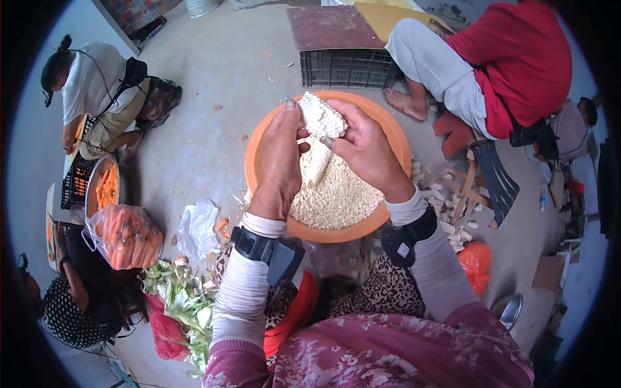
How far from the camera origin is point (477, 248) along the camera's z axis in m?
0.623

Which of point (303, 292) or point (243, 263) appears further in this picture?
point (303, 292)

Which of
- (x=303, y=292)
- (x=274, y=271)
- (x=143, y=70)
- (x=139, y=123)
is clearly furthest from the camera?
(x=139, y=123)

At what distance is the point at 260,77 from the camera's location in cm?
89.3

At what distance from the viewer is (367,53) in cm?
63.7

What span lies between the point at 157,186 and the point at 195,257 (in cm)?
42.3

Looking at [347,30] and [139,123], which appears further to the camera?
[139,123]

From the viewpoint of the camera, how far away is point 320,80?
83.5cm

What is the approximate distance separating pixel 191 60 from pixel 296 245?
1.403m

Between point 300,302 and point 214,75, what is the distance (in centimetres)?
115.7

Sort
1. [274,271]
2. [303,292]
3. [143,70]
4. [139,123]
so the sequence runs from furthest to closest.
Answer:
[139,123]
[143,70]
[303,292]
[274,271]

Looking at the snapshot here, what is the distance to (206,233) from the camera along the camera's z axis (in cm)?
73.3

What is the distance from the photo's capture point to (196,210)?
2.436 ft

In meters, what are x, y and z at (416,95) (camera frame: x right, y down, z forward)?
(0.453, -0.403, 0.702)

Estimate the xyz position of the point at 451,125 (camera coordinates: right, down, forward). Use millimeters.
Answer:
(592, -267, 657)

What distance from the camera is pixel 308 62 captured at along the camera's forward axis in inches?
28.06

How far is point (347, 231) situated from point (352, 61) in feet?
2.251

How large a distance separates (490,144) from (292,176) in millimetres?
794

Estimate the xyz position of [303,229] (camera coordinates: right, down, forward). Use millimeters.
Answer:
(-23, 124, 604)

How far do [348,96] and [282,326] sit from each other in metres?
0.691

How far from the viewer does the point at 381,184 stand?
0.231 metres

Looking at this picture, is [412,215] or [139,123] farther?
[139,123]

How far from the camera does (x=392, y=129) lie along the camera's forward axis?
57.9 cm
